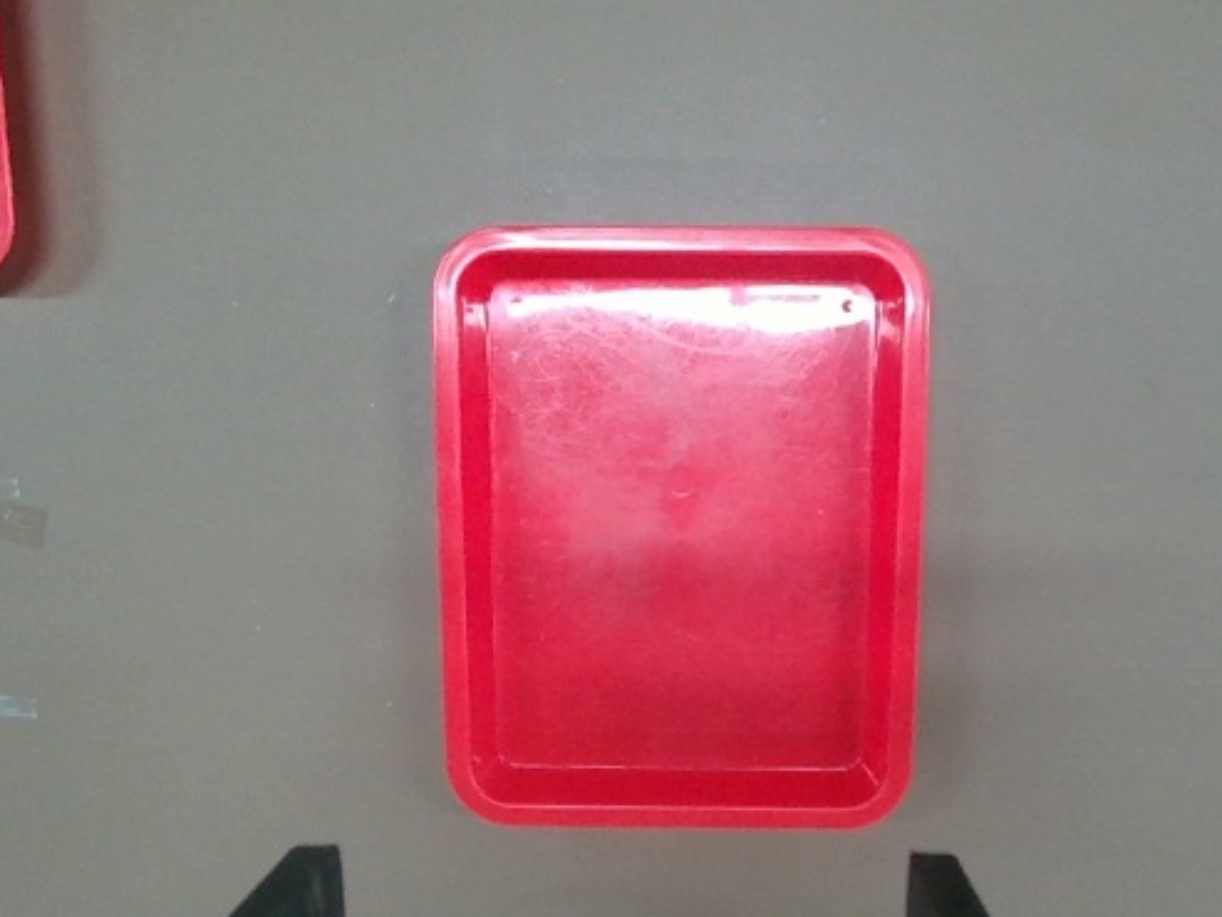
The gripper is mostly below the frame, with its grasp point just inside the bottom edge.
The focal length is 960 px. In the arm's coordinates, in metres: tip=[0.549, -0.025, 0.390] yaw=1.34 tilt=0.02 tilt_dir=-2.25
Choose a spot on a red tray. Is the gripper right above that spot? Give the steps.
Red tray: at (682, 415)
Where the gripper would land: (686, 555)
Gap right in the image ~ 0.000 m
Gap up in the image ~ 0.080 m
Image right, in the arm's axes = (cos(yaw), sin(yaw)) = (cos(1.34), sin(1.34)) = (0.229, 0.973)
Image up, in the arm's axes = (-sin(yaw), cos(yaw)) = (-0.973, 0.229)
Move = gap right * image right + gap up * image up = 0.000 * (0.229, 0.973) + 0.080 * (-0.973, 0.229) = (-0.078, 0.018) m
New position = tip + move = (0.549, -0.025) + (-0.078, 0.018) = (0.471, -0.007) m
Distance to move = sqrt((-0.078)**2 + 0.018**2) = 0.080 m
Lined up (within 0.02 m)? 0.080 >= 0.02, so no
